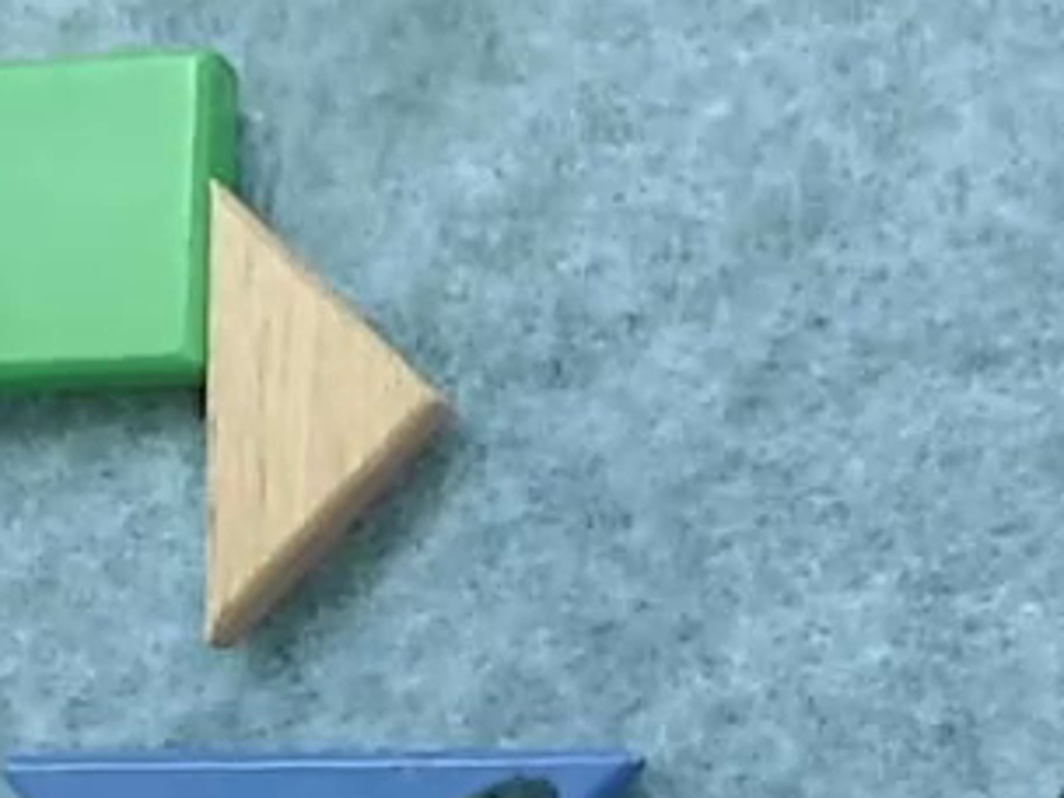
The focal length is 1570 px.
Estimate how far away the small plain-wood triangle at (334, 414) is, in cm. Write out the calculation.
Physical span: about 2.5 cm
Opposite edges: (208, 414), (449, 414)
Span in the image = 449 - 208 = 241 px
Distance from the camera = focal length * physical span / span in the image = 1570 * 2.5 / 241 = 16.3 cm
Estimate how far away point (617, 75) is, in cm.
16.9
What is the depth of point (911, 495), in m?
0.16
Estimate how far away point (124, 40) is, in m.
0.18
